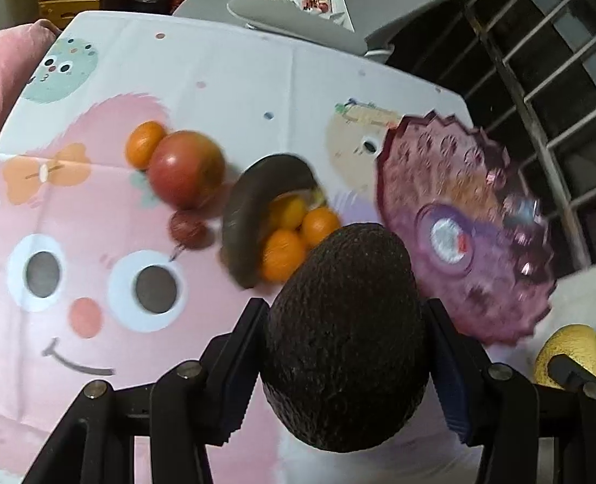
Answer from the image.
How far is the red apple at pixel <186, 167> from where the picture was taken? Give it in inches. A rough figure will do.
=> The camera is 10 in from the red apple at pixel <186, 167>.
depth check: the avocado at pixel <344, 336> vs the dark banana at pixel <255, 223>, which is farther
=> The dark banana is the more distant one.
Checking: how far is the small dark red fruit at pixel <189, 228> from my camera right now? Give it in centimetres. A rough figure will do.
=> The depth is 27 cm.
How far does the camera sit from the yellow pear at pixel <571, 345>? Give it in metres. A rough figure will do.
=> Somewhere near 0.17 m.
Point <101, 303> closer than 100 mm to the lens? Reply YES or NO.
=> NO
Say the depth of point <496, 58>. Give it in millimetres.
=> Roughly 541 mm.
